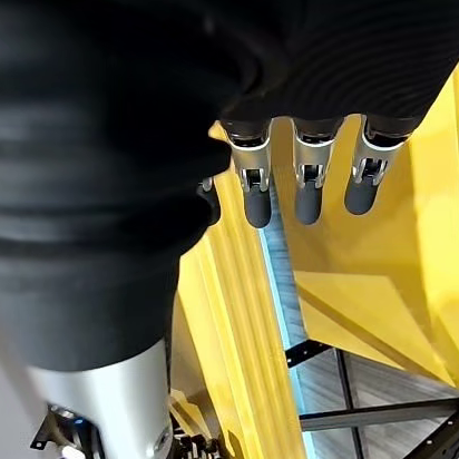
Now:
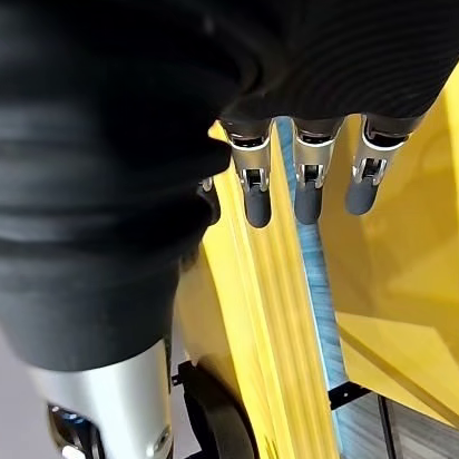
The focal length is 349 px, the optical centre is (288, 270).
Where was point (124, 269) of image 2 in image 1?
on the gripper
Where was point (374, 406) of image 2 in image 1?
[334, 364]
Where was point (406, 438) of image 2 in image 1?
[363, 393]
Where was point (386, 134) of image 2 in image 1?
on the gripper
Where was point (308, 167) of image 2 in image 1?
on the gripper
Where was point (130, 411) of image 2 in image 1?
on the gripper
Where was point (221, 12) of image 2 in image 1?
on the gripper
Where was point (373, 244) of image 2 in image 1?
[330, 198]
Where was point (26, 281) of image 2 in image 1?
on the gripper
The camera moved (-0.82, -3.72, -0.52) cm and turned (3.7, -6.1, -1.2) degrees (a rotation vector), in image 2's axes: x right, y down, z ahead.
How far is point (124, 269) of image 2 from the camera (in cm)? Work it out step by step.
Match in image 1: it moves with the camera, so can't triangulate
Depth ≈ 5.3 cm
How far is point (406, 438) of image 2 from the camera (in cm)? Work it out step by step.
Match in image 1: (363, 393)
Lens distortion: small
Without the rotation = (363, 393) rotated by (-3.7, 6.1, 1.2) degrees = (402, 425)
Shift in y = 425 - 438 = -13 px
Pixels from centre = 425 - 270 = 155 px
Depth = (focal length · move down - pixels from centre · move ahead) / shift = (349 · (-3.72) - 155 · (-0.52)) / (-13) = (-1298.28 - (-80.6)) / (-13) = -1217.68 / (-13) = 93.7 cm
